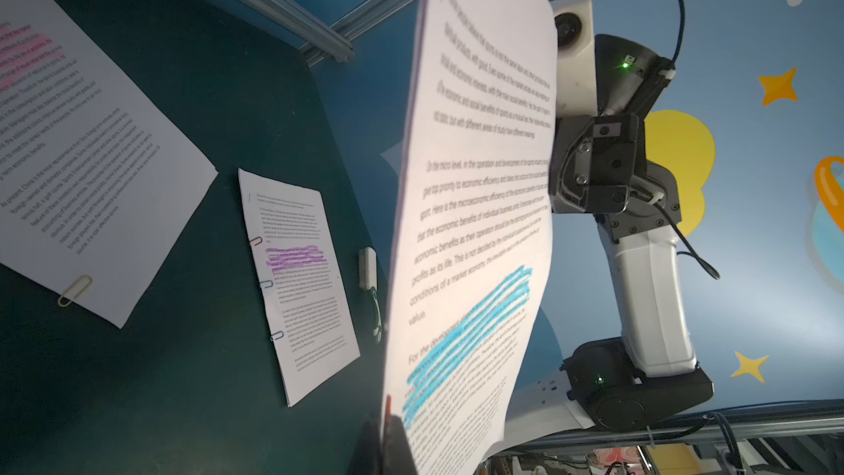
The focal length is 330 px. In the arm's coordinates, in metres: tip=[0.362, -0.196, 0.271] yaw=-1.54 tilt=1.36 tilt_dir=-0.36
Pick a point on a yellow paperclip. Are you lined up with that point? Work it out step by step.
Yellow paperclip: pixel (61, 298)
Going straight down, the gripper lands at: (1, 471)
Gap right in the image: about -0.019 m, after correcting for the viewing angle (in raw pixels, the point is right of the landing spot)
Gap up in the image: about 0.098 m
Image right, in the arm's axes = (cos(yaw), sin(yaw)) = (cos(-1.54), sin(-1.54)) = (0.031, -1.000)
Image up, in the arm's axes = (-sin(yaw), cos(yaw)) = (1.000, 0.031)
Move = gap right * image right + gap up * image up = -0.019 * (0.031, -1.000) + 0.098 * (1.000, 0.031) = (0.097, 0.022) m
New position = tip + move = (0.362, -0.196) + (0.097, 0.022) = (0.459, -0.174) m
Distance to move = sqrt(0.097^2 + 0.022^2) = 0.099 m
Lined up (within 0.02 m)? 0.099 >= 0.02, so no
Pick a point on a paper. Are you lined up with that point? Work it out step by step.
Paper: pixel (57, 173)
Going straight down, the gripper lands at: (1, 471)
Gap right in the image: about -0.063 m, after correcting for the viewing angle (in raw pixels, the point is right of the landing spot)
Gap up in the image: about 0.181 m
Image right, in the arm's axes = (cos(yaw), sin(yaw)) = (cos(-1.54), sin(-1.54)) = (0.031, -1.000)
Image up, in the arm's axes = (-sin(yaw), cos(yaw)) = (1.000, 0.031)
Move = gap right * image right + gap up * image up = -0.063 * (0.031, -1.000) + 0.181 * (1.000, 0.031) = (0.179, 0.069) m
New position = tip + move = (0.362, -0.196) + (0.179, 0.069) = (0.541, -0.127) m
Distance to move = sqrt(0.179^2 + 0.069^2) = 0.192 m
Lined up (within 0.02 m)? 0.192 >= 0.02, so no
